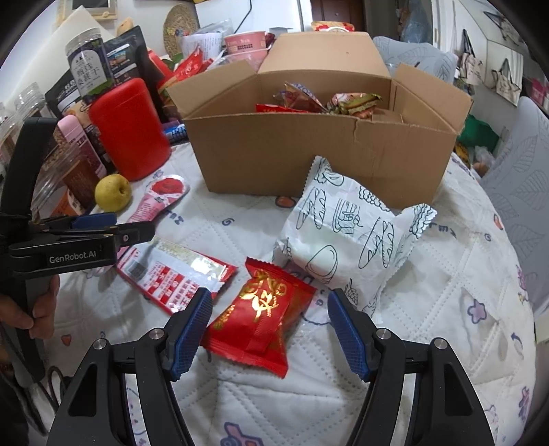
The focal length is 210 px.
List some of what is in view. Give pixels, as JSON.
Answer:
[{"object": "quilted table", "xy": [446, 326]}]

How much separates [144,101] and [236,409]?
354 mm

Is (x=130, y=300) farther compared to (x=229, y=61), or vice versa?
(x=229, y=61)

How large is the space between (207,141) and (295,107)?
14.9 centimetres

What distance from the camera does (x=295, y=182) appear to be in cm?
17.8

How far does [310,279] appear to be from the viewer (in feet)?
0.47

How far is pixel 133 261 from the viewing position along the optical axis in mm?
166

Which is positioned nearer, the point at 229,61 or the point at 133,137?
the point at 133,137

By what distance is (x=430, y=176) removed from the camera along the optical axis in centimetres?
13.3

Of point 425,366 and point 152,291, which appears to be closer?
point 425,366

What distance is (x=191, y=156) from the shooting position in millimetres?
278

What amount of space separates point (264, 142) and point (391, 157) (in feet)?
0.32

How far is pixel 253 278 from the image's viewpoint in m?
0.12

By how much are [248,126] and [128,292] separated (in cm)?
17.4

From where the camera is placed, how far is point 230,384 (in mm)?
104

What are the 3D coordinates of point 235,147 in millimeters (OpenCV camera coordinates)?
(-29, -71, 162)

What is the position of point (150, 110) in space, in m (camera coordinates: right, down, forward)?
(-0.175, -0.180, 0.234)

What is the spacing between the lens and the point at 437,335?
0.324 feet
